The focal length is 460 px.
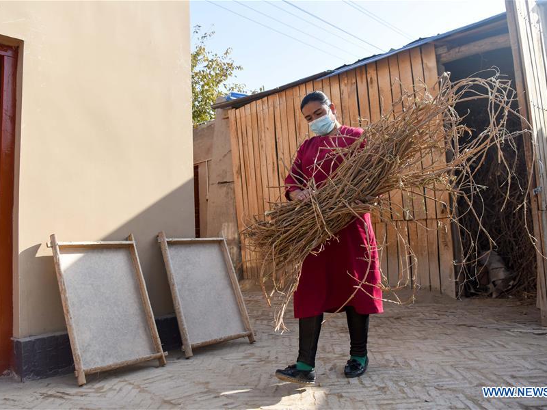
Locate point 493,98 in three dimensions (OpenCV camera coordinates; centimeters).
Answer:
(117, -56, 240)

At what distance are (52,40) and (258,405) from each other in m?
2.95

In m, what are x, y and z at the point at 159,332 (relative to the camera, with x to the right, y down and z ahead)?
(-0.93, 1.04, 3.75)

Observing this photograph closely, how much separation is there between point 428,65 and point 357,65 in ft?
2.90

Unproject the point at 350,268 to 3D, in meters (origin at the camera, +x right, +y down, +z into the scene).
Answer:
(0.47, 0.38, 2.75)

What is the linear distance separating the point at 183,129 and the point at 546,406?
11.0 ft

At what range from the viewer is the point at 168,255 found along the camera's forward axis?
12.4ft

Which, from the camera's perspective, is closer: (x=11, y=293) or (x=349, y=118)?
(x=11, y=293)

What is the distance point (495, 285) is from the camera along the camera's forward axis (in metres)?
5.61

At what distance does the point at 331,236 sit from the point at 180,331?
5.48 ft

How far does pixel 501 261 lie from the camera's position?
5.81m

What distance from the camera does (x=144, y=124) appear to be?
3918 millimetres

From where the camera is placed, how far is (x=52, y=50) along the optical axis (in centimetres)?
343

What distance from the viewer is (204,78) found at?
13.8 m

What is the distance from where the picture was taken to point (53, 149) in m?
3.35

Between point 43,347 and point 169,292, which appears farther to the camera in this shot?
point 169,292

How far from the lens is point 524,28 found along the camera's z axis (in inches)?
160

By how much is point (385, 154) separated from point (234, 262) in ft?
17.9

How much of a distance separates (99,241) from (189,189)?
0.97 metres

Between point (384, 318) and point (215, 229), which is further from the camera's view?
point (215, 229)

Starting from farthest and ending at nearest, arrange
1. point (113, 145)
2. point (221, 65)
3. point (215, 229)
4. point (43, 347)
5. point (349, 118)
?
point (221, 65) > point (215, 229) > point (349, 118) > point (113, 145) > point (43, 347)

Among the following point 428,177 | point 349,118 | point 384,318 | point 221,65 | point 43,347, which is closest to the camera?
point 428,177

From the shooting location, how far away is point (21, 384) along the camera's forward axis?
118 inches
